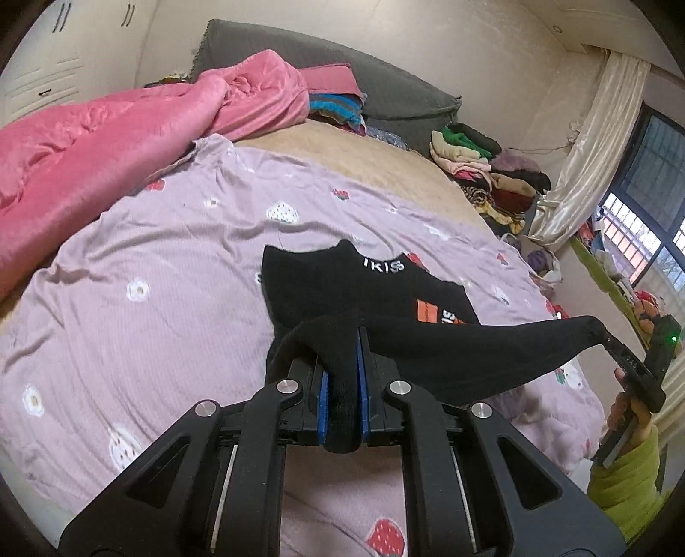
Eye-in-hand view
Query: Next, the distance between the spot at 473,112 and the spot at 381,95. (in m)
Result: 0.930 metres.
Query: Which one is closer to the lens, the spot at 473,112 or the spot at 224,163, in this image?
Result: The spot at 224,163.
Query: Can you tell how far the spot at 124,355 is from the camera, in m?
Result: 0.191 metres.
